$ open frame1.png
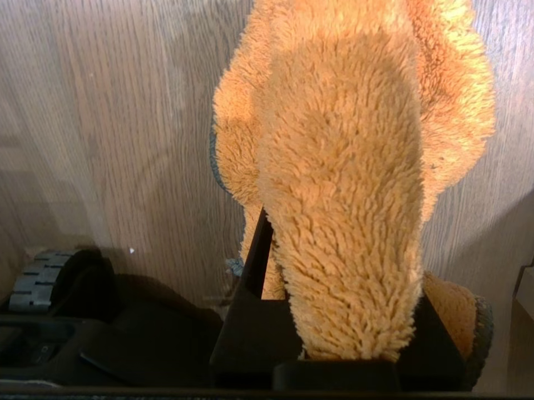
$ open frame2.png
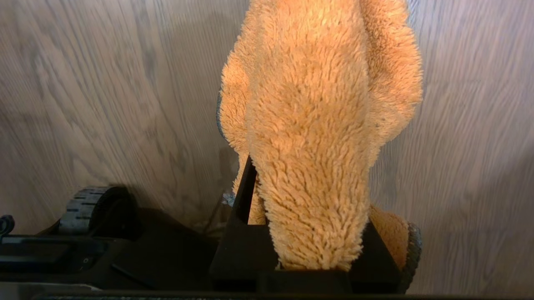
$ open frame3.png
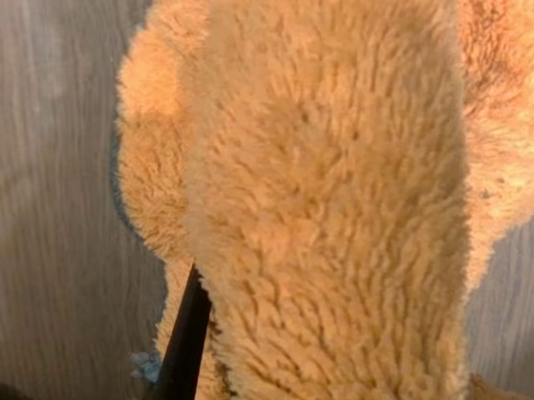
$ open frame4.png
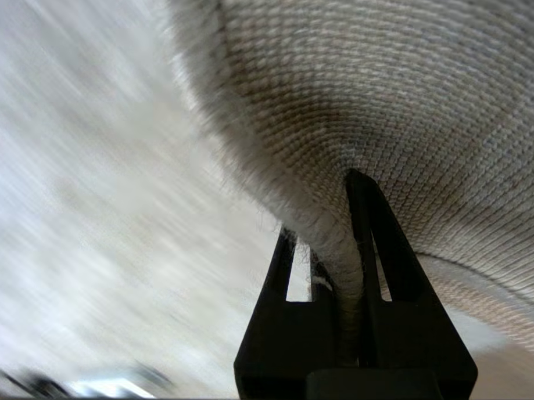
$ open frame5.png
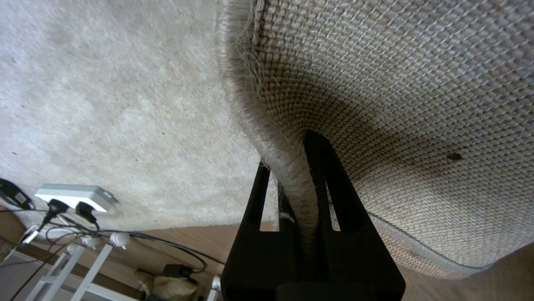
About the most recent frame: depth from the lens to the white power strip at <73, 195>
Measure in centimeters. 58.1 cm
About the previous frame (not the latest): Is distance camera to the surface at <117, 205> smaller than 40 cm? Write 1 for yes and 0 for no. 1
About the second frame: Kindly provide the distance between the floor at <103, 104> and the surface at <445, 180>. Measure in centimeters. 64.7 cm
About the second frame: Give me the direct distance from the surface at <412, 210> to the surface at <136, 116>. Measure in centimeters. 56.0 cm
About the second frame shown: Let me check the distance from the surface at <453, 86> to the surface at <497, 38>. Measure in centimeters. 8.5 cm
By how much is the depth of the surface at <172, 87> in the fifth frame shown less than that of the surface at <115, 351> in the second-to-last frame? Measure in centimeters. 27.9 cm
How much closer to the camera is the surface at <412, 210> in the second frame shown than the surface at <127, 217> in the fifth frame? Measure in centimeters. 14.3 cm
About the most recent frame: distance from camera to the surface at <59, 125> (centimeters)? 41.9 cm
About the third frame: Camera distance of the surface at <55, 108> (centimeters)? 44.9 cm
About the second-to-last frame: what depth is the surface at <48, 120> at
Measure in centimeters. 25.7 cm
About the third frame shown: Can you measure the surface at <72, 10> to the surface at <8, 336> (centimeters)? 28.0 cm
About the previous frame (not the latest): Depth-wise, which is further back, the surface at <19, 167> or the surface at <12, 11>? The surface at <19, 167>
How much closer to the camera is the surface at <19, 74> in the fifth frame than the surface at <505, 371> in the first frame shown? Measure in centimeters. 23.3 cm
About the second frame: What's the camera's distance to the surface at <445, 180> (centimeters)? 51.0 cm
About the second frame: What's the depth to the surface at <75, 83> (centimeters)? 46.0 cm
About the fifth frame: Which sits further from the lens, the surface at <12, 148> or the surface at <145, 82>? The surface at <12, 148>
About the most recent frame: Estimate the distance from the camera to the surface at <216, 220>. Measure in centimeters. 54.3 cm
